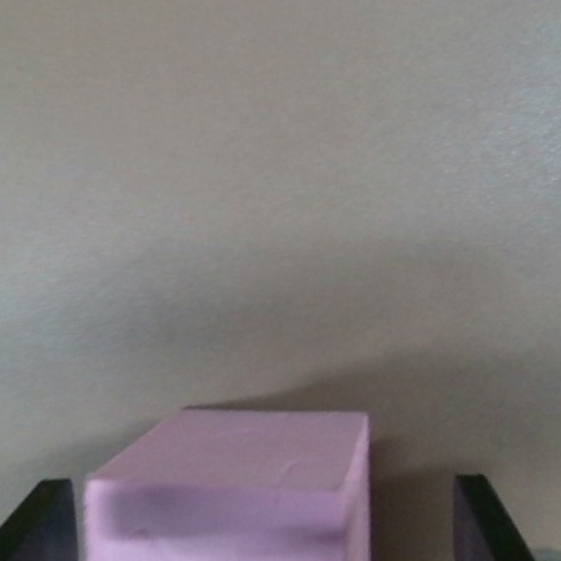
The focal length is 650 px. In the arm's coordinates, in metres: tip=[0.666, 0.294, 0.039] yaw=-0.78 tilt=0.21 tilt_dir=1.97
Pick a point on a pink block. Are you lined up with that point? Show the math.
Pink block: at (228, 540)
Where the gripper would land: (265, 485)
Error right in the picture ≈ -0.001 m
Error up in the picture ≈ -0.003 m
Picture right, in the arm's axes = (cos(yaw), sin(yaw)) = (cos(-0.78), sin(-0.78)) = (0.711, -0.703)
Picture up, in the arm's axes = (-sin(yaw), cos(yaw)) = (0.703, 0.711)
Move = error right × picture right + error up × picture up = -0.001 × (0.711, -0.703) + (-0.003) × (0.703, 0.711) = (-0.003, -0.001) m
Goal = tip + move = (0.666, 0.294) + (-0.003, -0.001) = (0.663, 0.293) m
Distance to move = √((-0.003)² + (-0.001)²) = 0.003 m
Lined up (within 0.02 m)? 0.003 < 0.02, so yes
